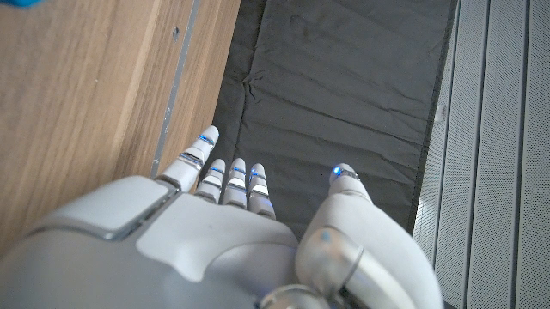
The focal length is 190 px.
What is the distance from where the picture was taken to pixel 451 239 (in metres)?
1.255

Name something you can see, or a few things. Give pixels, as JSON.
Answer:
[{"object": "block", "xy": [17, 3]}]

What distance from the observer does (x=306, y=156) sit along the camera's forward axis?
26.65 inches

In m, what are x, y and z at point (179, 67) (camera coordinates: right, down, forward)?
(-0.123, -0.113, 0.253)

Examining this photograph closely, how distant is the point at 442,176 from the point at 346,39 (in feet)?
4.254

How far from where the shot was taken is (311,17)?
0.691m

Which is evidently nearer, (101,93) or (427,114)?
(101,93)

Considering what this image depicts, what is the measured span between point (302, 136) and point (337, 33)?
0.387 metres

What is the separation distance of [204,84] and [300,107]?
0.380m

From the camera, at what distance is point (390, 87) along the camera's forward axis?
76.3 cm

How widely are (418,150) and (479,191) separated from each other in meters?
0.797

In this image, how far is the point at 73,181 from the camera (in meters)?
0.132

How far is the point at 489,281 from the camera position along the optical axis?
41.03 inches

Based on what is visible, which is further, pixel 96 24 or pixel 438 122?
pixel 438 122

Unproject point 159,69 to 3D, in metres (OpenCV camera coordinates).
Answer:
(-0.122, -0.090, 0.208)

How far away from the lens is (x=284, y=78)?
2.176 ft

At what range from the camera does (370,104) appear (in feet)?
2.447

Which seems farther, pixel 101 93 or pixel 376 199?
pixel 376 199
